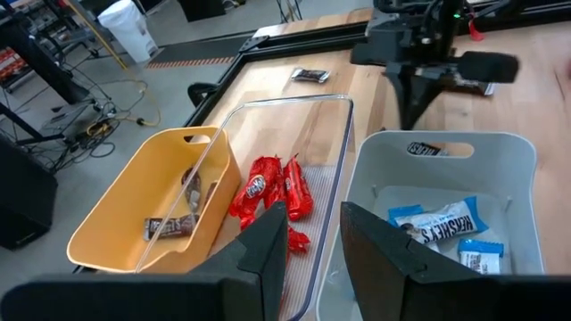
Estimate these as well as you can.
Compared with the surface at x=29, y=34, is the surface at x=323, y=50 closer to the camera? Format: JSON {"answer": true}
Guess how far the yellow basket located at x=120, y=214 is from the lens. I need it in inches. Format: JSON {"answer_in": 14.7}
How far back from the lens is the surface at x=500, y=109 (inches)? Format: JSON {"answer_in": 14.2}
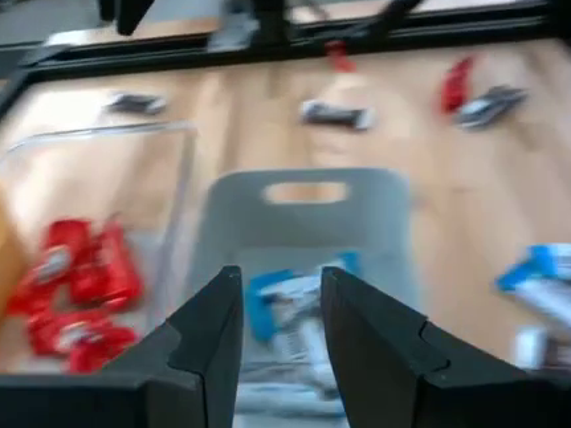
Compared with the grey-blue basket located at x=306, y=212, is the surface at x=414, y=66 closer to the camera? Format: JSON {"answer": false}
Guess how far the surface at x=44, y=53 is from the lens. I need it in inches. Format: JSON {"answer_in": 25.1}
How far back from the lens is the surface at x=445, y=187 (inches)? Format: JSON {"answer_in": 15.7}
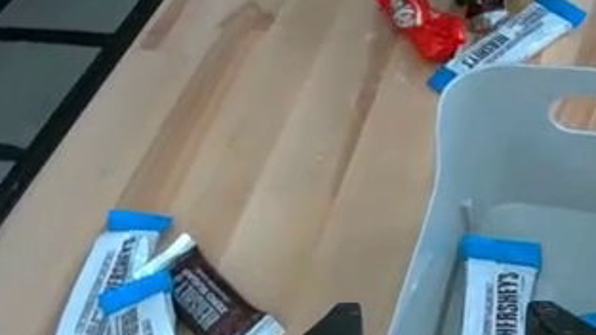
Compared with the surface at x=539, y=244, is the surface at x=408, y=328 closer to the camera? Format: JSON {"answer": true}
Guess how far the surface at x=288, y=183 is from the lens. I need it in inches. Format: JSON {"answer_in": 13.0}
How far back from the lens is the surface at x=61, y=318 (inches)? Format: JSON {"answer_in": 11.8}
